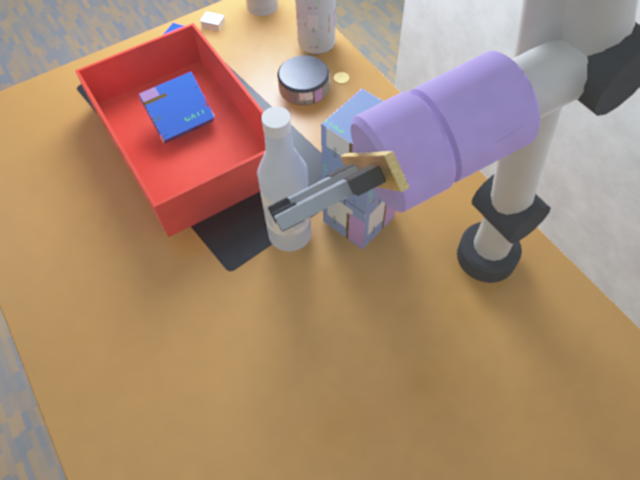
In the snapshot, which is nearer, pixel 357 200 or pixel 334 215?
pixel 357 200

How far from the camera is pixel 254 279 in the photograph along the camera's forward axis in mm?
759

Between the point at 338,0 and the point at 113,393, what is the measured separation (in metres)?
1.856

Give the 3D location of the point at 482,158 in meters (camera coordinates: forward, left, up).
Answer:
(0.377, -0.108, 0.054)

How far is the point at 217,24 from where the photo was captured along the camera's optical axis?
1004 mm

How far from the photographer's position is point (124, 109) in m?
0.919

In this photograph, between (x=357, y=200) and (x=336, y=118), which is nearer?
(x=336, y=118)

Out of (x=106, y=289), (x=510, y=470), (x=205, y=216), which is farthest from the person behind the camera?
(x=205, y=216)

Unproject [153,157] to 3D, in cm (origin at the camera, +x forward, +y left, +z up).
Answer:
(86.6, 25.4, 12.6)

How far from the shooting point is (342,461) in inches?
25.14

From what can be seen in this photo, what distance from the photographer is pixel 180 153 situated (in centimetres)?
86.9

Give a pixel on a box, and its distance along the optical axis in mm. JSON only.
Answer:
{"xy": [177, 107], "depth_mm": 862}

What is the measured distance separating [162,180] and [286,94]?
240 mm

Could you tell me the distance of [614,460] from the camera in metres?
0.634

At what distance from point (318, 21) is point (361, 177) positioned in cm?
65.7

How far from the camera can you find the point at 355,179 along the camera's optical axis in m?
0.345

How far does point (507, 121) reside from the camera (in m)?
0.367

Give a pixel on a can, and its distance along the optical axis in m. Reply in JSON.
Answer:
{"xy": [303, 80], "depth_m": 0.902}

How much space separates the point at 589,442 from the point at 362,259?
0.345m
